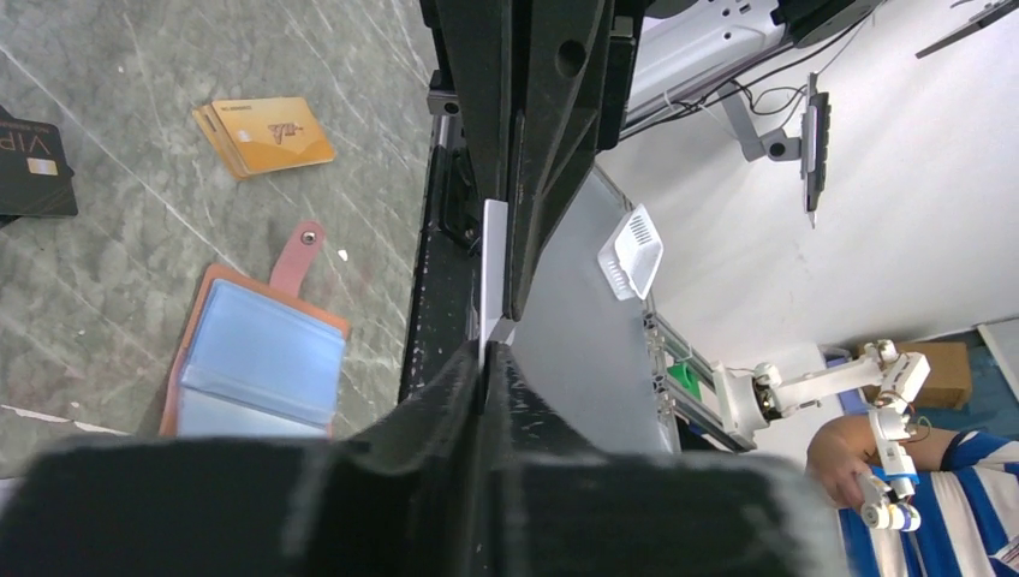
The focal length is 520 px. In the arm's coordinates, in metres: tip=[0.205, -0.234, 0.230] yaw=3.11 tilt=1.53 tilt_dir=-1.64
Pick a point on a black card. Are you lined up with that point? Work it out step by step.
Black card: at (36, 192)
Spot straight below the gripper: (172, 485)
Error right in the picture ~ -0.115 m
Error up in the picture ~ 0.116 m
Picture right, in the arm's axes = (cos(yaw), sin(yaw)) = (cos(3.11), sin(3.11)) = (-1.000, 0.032)
Picture up, in the arm's axes = (-sin(yaw), cos(yaw)) = (-0.032, -1.000)
Move = error right * picture right + error up * picture up = -0.115 * (-1.000, 0.032) + 0.116 * (-0.032, -1.000) = (0.111, -0.120) m
Target = tip + move = (0.205, -0.234) + (0.111, -0.120) = (0.316, -0.354) m
Distance to move = sqrt(0.111**2 + (-0.120)**2) = 0.163 m
Lined up (within 0.02 m)? 0.163 >= 0.02, so no
